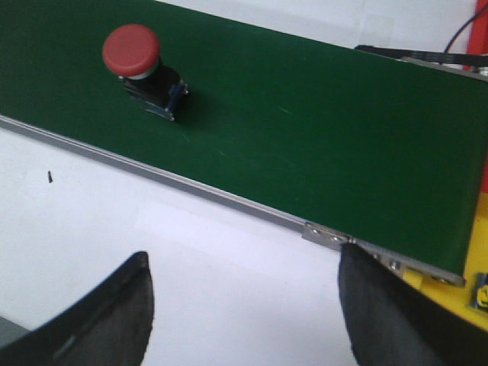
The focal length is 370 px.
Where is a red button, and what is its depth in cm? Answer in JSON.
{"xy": [131, 47], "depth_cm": 23.6}
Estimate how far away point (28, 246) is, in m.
0.36
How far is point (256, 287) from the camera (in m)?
0.33
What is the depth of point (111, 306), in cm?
8.3
